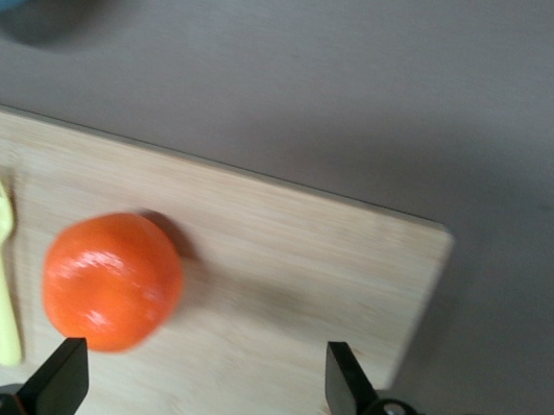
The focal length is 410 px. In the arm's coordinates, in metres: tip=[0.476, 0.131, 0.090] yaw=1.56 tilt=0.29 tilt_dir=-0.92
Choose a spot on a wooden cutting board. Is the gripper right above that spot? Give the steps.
Wooden cutting board: pixel (292, 281)
Spot straight below the gripper: (248, 277)
Error right in the image ≈ 0.027 m
Error up in the image ≈ 0.000 m
Image right, in the arm's axes = (cos(yaw), sin(yaw)) = (cos(1.56), sin(1.56)) = (0.011, 1.000)
Image up, in the arm's axes = (-sin(yaw), cos(yaw)) = (-1.000, 0.011)
Move = error right × image right + error up × image up = 0.027 × (0.011, 1.000) + 0.000 × (-1.000, 0.011) = (0.000, 0.027) m
Goal = tip + move = (0.476, 0.131) + (0.000, 0.027) = (0.476, 0.158) m
Distance to move = √(0.000² + 0.027²) = 0.027 m
Lined up (within 0.02 m)? 0.027 ≥ 0.02, so no
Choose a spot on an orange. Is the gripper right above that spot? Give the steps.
Orange: pixel (112, 283)
Spot straight below the gripper: (248, 277)
Error right in the image ≈ -0.057 m
Error up in the image ≈ 0.017 m
Image right, in the arm's axes = (cos(yaw), sin(yaw)) = (cos(1.56), sin(1.56)) = (0.011, 1.000)
Image up, in the arm's axes = (-sin(yaw), cos(yaw)) = (-1.000, 0.011)
Move = error right × image right + error up × image up = -0.057 × (0.011, 1.000) + 0.017 × (-1.000, 0.011) = (-0.018, -0.057) m
Goal = tip + move = (0.476, 0.131) + (-0.018, -0.057) = (0.458, 0.074) m
Distance to move = √((-0.018)² + (-0.057)²) = 0.060 m
Lined up (within 0.02 m)? 0.060 ≥ 0.02, so no
